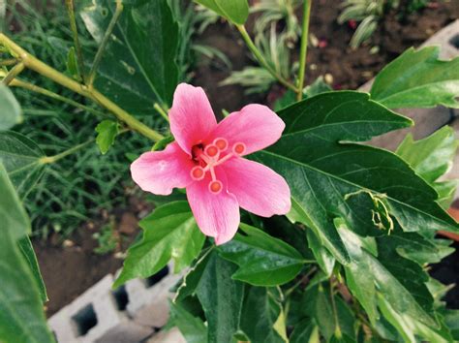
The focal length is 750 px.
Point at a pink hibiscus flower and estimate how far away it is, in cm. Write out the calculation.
Position in the image: (216, 163)
Edges: (169, 116), (284, 213)
Span in the image = √((284 − 169)² + (213 − 116)²) = 150 px
Real span ≈ 8.6 cm
Distance = focal length × real span ÷ span in the image = 750 × 8.6 ÷ 150 = 43.0 cm
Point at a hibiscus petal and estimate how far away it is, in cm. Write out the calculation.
Position in the image: (214, 209)
Edges: (201, 180), (229, 239)
Span in the image = √((229 − 201)² + (239 − 180)²) = 65 px
Real span ≈ 3.7 cm
Distance = focal length × real span ÷ span in the image = 750 × 3.7 ÷ 65 = 42.7 cm
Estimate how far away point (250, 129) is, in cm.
42.9
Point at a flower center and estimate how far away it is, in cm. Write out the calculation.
Position in the image: (213, 161)
Edges: (197, 180), (236, 142)
Span in the image = √((236 − 197)² + (180 − 142)²) = 54 px
Real span ≈ 3.2 cm
Distance = focal length × real span ÷ span in the image = 750 × 3.2 ÷ 54 = 44.4 cm
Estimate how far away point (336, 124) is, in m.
0.454
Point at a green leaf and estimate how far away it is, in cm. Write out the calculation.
Position in the image: (387, 280)
Edges: (339, 232), (436, 323)
Span in the image = √((436 − 339)² + (323 − 232)²) = 133 px
Real span ≈ 9.3 cm
Distance = focal length × real span ÷ span in the image = 750 × 9.3 ÷ 133 = 52.4 cm
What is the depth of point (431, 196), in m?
0.440
